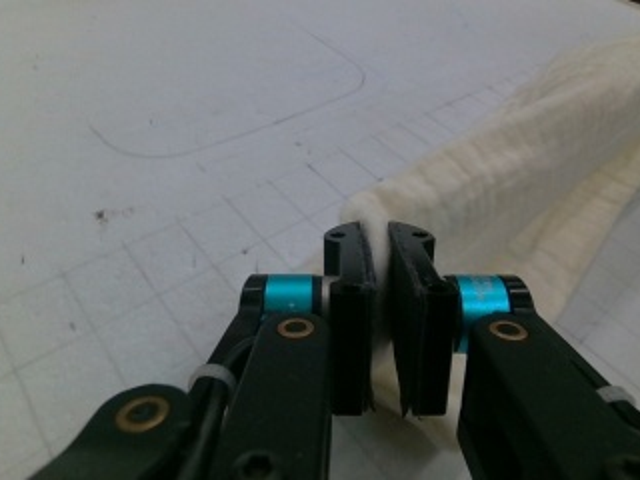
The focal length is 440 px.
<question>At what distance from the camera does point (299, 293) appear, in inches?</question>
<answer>3.3 in</answer>
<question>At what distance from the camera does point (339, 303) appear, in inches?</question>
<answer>3.1 in</answer>
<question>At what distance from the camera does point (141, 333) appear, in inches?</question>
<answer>5.0 in</answer>
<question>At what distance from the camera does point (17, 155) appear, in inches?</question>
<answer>6.7 in</answer>
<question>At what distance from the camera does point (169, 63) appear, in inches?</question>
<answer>9.1 in</answer>
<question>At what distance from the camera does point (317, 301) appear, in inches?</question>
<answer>3.3 in</answer>
